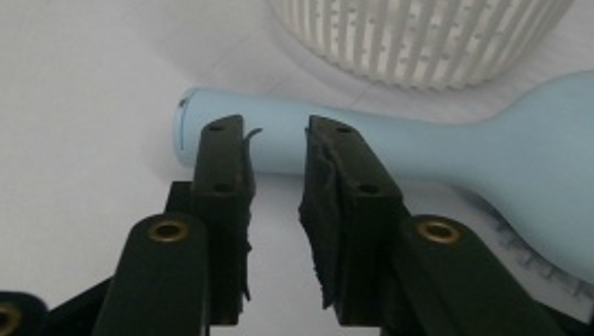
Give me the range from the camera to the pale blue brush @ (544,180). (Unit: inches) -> 5.7 inches
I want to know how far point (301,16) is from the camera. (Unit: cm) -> 19.1 centimeters
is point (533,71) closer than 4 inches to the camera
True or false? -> false
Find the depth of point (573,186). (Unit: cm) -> 14.2 centimeters
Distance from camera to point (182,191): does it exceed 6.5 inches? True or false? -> false
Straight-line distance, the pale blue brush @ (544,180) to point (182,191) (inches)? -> 4.2 inches
